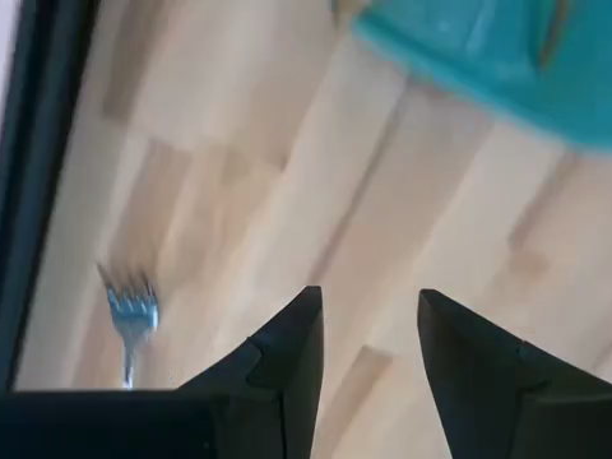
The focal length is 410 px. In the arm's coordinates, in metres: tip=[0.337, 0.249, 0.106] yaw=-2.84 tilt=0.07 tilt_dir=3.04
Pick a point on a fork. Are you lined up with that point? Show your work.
Fork: pixel (131, 295)
Where the gripper would land: (339, 190)
Gap right in the picture ≈ -0.116 m
Gap up in the picture ≈ -0.055 m
Picture right, in the arm's axes = (cos(yaw), sin(yaw)) = (cos(-2.84), sin(-2.84)) = (-0.955, -0.297)
Picture up, in the arm's axes = (-sin(yaw), cos(yaw)) = (0.297, -0.955)
Move = gap right × picture right + gap up × picture up = -0.116 × (-0.955, -0.297) + (-0.055) × (0.297, -0.955) = (0.094, 0.087) m
New position = tip + move = (0.337, 0.249) + (0.094, 0.087) = (0.431, 0.336) m
Length of the move = √(0.094² + 0.087²) = 0.128 m
Lined up (within 0.02 m)? 0.128 ≥ 0.02, so no
